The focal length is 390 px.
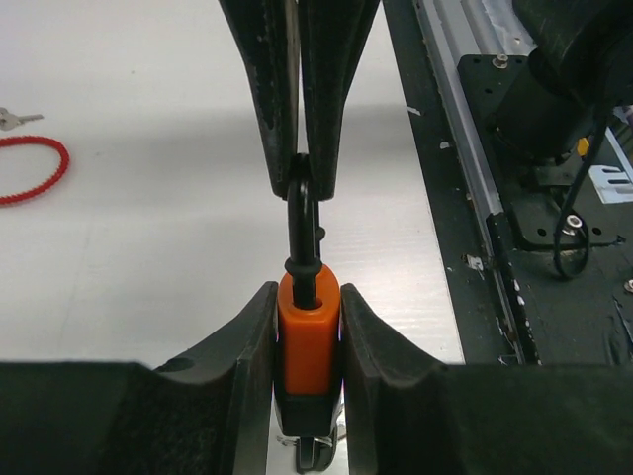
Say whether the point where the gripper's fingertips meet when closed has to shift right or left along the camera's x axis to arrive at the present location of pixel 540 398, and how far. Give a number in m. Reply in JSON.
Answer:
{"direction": "right", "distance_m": 0.023}

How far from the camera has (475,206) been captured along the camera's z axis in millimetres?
301

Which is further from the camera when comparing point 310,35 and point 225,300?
point 225,300

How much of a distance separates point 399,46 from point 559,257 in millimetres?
270

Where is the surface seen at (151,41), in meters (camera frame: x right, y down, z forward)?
(-0.157, -0.190, 0.358)

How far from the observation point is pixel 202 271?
0.248 meters

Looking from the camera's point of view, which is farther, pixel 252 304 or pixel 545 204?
pixel 545 204

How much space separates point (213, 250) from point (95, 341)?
87 millimetres

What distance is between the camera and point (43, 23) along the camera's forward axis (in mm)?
363

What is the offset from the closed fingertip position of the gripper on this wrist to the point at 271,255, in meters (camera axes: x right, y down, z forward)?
(-0.028, -0.010, 0.107)

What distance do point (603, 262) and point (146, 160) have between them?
0.333 metres

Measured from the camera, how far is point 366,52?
36.4cm

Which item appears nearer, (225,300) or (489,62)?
(225,300)

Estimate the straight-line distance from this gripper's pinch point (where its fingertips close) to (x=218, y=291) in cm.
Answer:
11.1

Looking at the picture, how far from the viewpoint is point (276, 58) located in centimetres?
8.0

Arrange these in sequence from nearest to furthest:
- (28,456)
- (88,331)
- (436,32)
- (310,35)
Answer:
(28,456) < (310,35) < (88,331) < (436,32)

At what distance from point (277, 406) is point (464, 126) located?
285 millimetres

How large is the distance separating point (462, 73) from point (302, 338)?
1.061ft

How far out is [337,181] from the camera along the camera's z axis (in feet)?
0.948

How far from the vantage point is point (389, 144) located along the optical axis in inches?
12.15

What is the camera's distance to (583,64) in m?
0.209

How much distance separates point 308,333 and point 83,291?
19.3 centimetres

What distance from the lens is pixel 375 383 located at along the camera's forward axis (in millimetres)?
61

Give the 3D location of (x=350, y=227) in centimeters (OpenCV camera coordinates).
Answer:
(2.2, -1.1, 27.0)

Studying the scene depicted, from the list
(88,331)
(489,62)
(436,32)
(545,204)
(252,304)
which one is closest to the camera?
(252,304)

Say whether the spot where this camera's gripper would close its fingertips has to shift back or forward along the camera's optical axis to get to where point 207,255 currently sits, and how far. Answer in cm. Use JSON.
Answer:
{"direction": "forward", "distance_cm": 10.4}

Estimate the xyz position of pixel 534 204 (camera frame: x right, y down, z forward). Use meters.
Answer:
(0.154, -0.028, 0.272)
